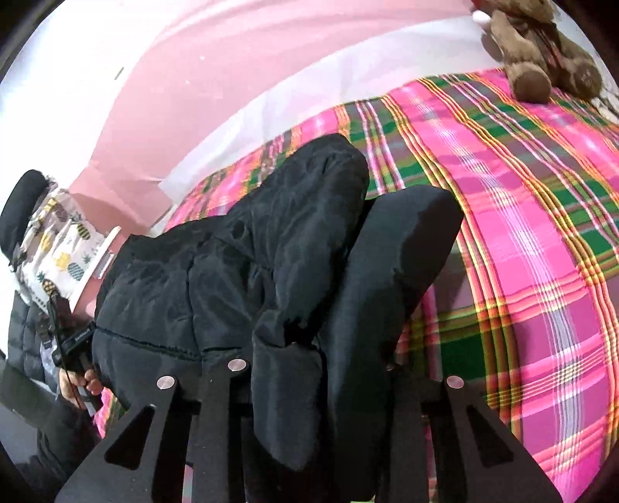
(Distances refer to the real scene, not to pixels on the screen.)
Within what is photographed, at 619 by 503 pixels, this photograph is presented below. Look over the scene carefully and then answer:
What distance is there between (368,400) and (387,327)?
1.13 inches

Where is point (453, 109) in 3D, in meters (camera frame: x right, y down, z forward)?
(0.301, -0.311, 0.350)

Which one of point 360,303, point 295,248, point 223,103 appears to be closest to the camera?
point 360,303

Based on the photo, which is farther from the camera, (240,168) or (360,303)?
(240,168)

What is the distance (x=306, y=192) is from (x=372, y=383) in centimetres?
11.1

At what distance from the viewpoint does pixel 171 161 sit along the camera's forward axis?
2.704 feet

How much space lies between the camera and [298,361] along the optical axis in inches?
3.22

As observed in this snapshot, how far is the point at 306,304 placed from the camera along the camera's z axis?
9.6cm

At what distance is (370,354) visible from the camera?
78 mm

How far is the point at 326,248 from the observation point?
105mm

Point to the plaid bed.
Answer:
(542,240)

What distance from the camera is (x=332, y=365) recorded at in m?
0.078

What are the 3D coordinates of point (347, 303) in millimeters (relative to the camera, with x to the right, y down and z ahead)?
(15, 16, 89)

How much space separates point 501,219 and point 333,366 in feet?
0.779

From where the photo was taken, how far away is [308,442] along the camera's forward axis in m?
0.063

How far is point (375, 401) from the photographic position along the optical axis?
6.7 centimetres

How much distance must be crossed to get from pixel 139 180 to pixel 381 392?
1.276m

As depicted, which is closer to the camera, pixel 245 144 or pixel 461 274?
pixel 461 274
